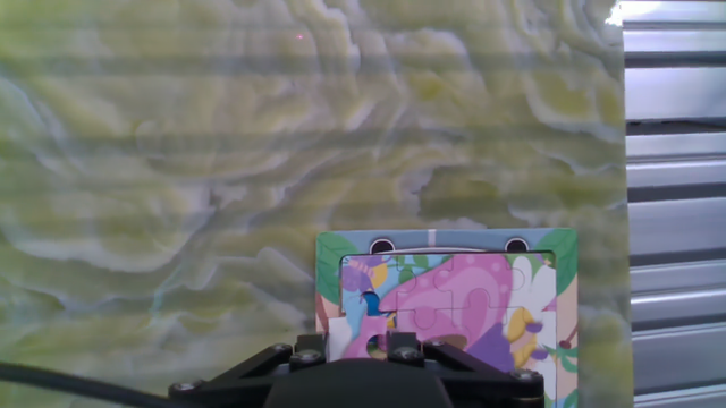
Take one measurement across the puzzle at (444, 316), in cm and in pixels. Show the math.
True size: about 14.6 cm
Edges: (317, 316), (575, 316)
Size in the image = 575 - 317 = 258 px
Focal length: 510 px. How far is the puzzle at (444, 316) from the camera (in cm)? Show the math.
Depth = focal length * true size / size in the image = 510 * 14.6 / 258 = 28.9 cm
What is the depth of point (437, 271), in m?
0.279
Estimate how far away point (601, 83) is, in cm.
29.9
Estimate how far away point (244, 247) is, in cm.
26.8
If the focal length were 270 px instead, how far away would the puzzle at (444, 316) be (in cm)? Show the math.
Depth = focal length * true size / size in the image = 270 * 14.6 / 258 = 15.3 cm
